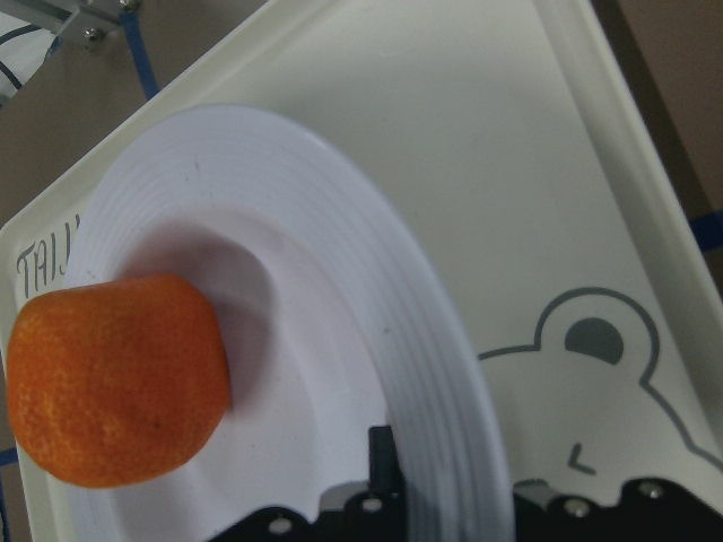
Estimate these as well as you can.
The depth gap between pixel (93, 422) and the farther pixel (59, 261) is 0.175 meters.
In the real scene, pixel (529, 305) and pixel (423, 351) are separated by 0.066 meters, point to point.
The additional distance from the camera to pixel (42, 119), beyond pixel (337, 399), is 0.159 meters.
The depth of pixel (304, 416) is 0.186 meters.
Out of pixel (529, 305) and pixel (423, 351), closest to the camera is pixel (423, 351).
